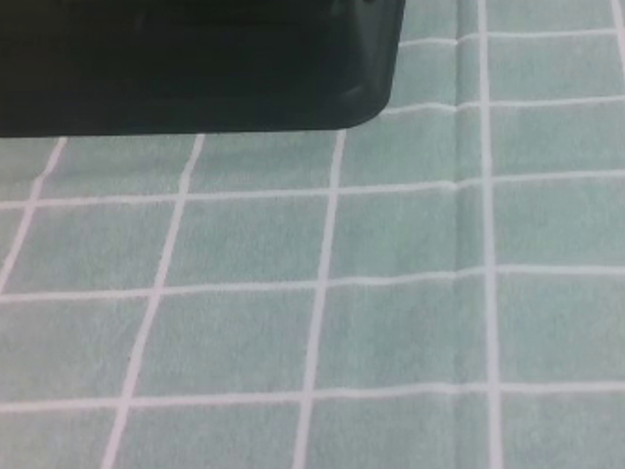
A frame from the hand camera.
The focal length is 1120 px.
<question>how far behind the surface at [521, 432], depth-wise, is the surface at [278, 0] in inches? Tell me briefly.</question>
<answer>4.4 inches behind.</answer>
<question>The surface at [508, 462] from the surface at [451, 402], distance in inches? Tell me briefly.</question>
<answer>Approximately 0.9 inches.</answer>
<question>Looking at this photo, what's the depth of the surface at [557, 371] in inches? Tell me briefly.</question>
<answer>10.8 inches.</answer>
